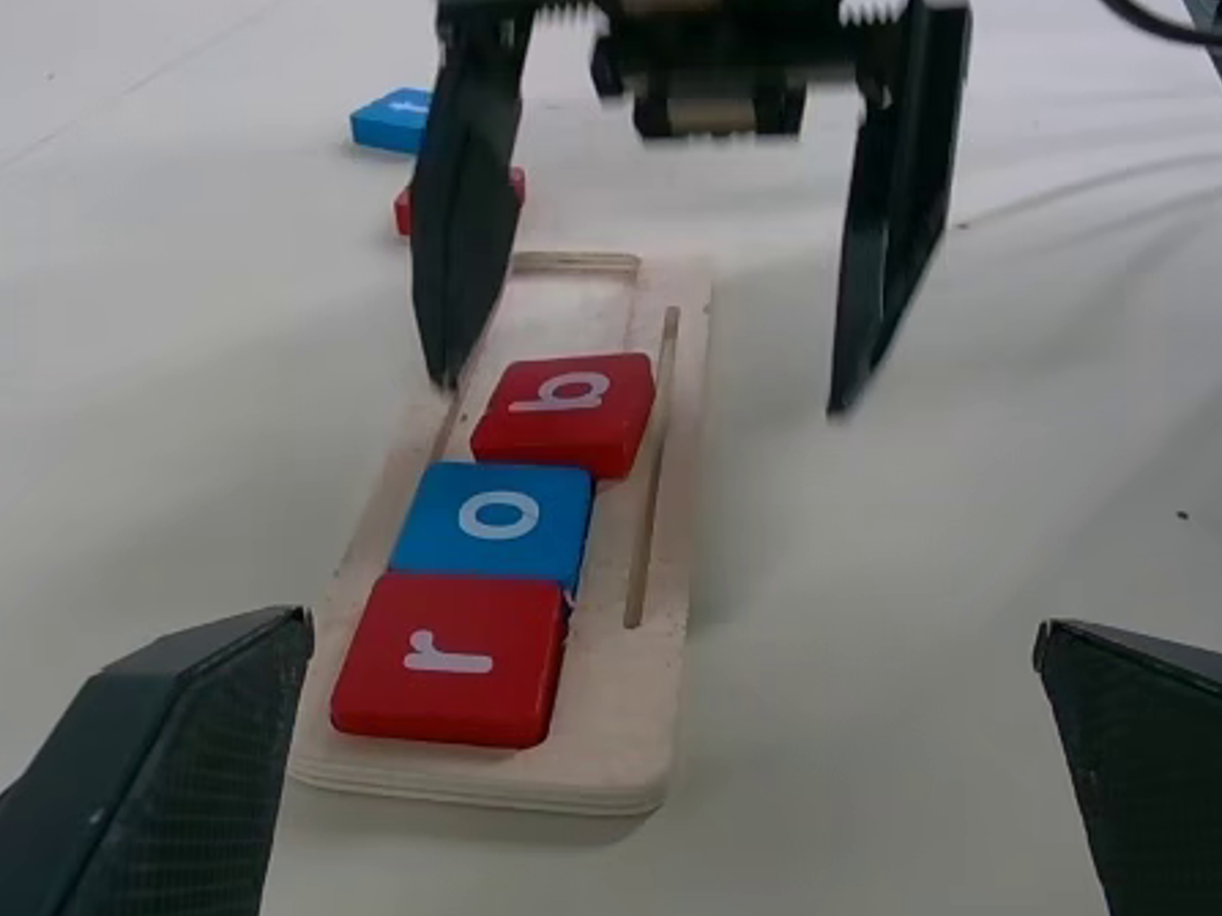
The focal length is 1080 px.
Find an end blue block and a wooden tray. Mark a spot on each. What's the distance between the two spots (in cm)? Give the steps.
End blue block: pixel (392, 127), depth ≈ 35.2 cm
Wooden tray: pixel (605, 764), depth ≈ 16.2 cm
Gap across the image ≈ 19.1 cm
Depth gap = 35.2 − 16.2 = 19.0 cm
Total distance = √(gap across the image² + depth gap²) = √(19.1² + 19.0²) = 26.9 cm
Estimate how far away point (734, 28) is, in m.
0.197
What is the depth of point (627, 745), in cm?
16.5
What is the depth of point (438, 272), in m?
0.222
